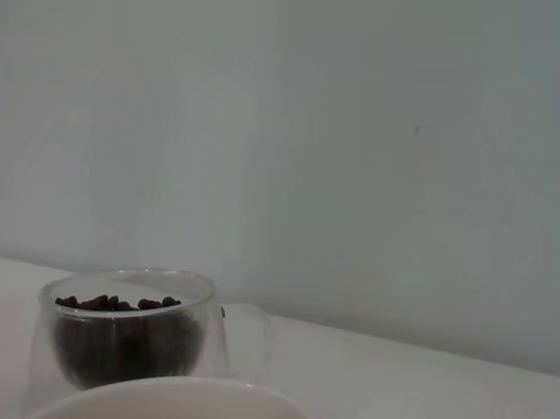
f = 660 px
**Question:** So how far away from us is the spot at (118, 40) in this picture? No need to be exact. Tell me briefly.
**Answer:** Roughly 553 millimetres.

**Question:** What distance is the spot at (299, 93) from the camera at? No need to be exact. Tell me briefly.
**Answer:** 497 millimetres, roughly.

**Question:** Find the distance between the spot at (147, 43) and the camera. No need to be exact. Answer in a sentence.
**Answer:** Its depth is about 542 millimetres.

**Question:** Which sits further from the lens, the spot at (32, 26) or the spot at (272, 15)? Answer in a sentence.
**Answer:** I'd go with the spot at (32, 26).

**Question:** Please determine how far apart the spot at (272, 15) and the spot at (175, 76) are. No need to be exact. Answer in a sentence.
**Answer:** The distance is about 97 millimetres.

